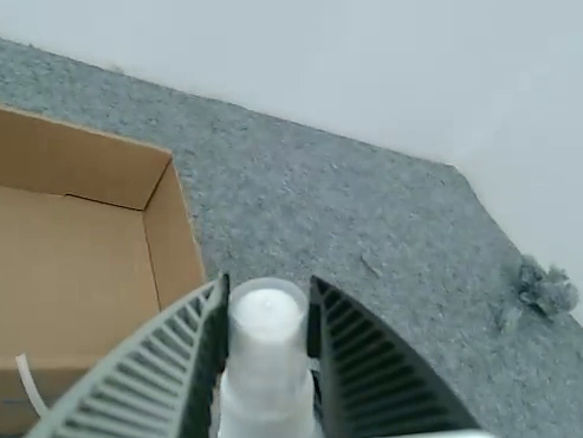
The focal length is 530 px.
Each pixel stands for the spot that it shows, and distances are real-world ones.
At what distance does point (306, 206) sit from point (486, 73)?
1.168ft

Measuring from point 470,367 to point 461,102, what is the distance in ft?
1.343

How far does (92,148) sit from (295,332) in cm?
33.4

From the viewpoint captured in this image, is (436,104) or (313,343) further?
(436,104)

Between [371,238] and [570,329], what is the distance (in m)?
0.299

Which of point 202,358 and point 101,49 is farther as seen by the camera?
point 101,49

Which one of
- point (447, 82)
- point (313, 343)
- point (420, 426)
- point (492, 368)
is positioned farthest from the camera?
point (447, 82)

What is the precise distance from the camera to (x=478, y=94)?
2.566ft

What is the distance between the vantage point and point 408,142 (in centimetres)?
82.0

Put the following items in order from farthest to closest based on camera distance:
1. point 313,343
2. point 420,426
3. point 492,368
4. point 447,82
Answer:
point 447,82 → point 492,368 → point 313,343 → point 420,426

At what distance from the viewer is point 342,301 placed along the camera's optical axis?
0.121 meters

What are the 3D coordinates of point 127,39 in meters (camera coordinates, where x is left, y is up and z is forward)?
(0.175, 0.191, 0.570)

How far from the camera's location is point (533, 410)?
0.546m

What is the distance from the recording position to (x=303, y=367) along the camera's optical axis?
134 millimetres

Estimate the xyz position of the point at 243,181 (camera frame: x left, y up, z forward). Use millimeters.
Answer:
(53, 41, 584)

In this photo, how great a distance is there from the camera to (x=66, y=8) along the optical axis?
52.3 cm

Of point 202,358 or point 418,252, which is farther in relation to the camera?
point 418,252

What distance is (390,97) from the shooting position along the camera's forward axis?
743 mm

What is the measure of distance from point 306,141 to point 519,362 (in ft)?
1.202

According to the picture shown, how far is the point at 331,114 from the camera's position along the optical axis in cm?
73.5

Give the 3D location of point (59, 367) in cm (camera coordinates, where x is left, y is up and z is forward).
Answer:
(11.7, -7.5, 27.3)

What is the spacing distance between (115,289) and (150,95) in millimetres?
271

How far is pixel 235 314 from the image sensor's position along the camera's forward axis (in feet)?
0.419
